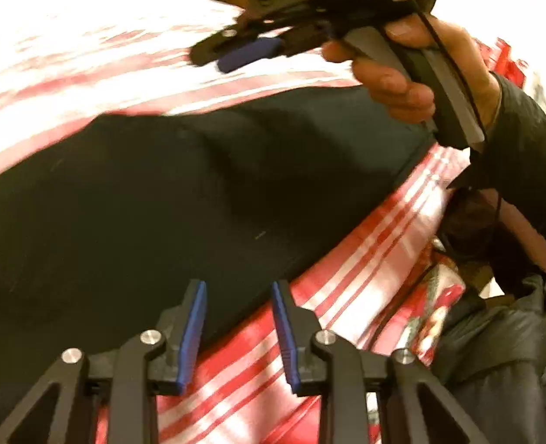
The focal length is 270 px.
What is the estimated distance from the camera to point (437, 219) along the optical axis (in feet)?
0.875

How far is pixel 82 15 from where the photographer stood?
0.506 m

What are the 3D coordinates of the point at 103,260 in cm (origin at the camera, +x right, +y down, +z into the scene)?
(-8.7, 2.1, 11.7)

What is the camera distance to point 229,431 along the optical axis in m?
0.110

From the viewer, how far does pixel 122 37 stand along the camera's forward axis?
0.360 meters

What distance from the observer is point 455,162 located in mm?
314

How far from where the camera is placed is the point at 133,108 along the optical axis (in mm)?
216

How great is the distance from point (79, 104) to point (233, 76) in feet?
0.641

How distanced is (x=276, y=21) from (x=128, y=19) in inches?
24.06

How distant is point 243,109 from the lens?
0.734 ft

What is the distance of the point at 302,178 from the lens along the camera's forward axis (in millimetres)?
204

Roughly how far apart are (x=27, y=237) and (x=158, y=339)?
0.101 m

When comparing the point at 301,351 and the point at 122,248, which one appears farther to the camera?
the point at 122,248

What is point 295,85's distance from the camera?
0.329 m

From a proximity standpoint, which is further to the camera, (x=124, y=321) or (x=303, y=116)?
(x=303, y=116)

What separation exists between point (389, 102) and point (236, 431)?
0.744 feet

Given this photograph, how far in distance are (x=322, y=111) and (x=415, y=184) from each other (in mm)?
136

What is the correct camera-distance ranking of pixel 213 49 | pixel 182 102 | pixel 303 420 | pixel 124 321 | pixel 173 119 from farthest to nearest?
pixel 182 102
pixel 173 119
pixel 213 49
pixel 303 420
pixel 124 321

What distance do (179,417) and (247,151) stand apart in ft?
0.596

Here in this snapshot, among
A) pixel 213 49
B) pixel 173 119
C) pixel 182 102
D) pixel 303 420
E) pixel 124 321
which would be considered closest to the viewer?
pixel 124 321

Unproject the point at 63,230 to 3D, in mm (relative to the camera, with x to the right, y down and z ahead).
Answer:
(-112, 5, 111)

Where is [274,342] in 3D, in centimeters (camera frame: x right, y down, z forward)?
(0.2, 7.0, 14.5)

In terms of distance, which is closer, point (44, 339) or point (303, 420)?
point (44, 339)
